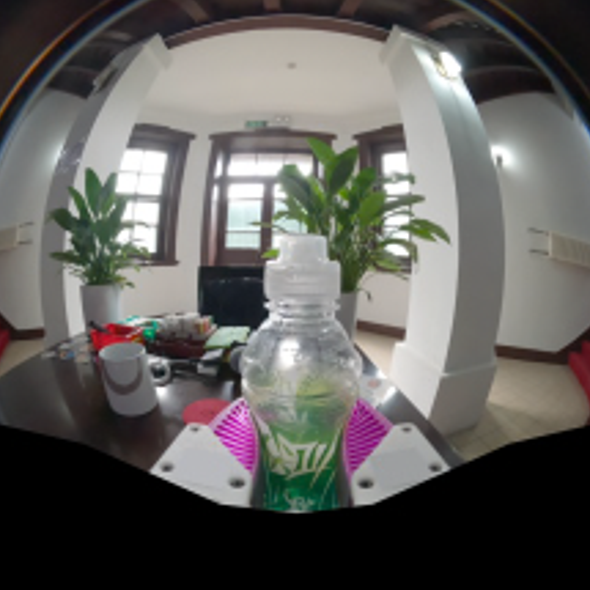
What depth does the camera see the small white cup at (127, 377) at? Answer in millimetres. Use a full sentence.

The small white cup at (127, 377) lies at roughly 258 mm from the camera.

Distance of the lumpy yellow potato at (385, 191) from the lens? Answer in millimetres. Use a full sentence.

There isn't a lumpy yellow potato in this view.

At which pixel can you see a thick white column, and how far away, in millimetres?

(456, 231), 900 mm

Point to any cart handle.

The camera can't see the cart handle from here.

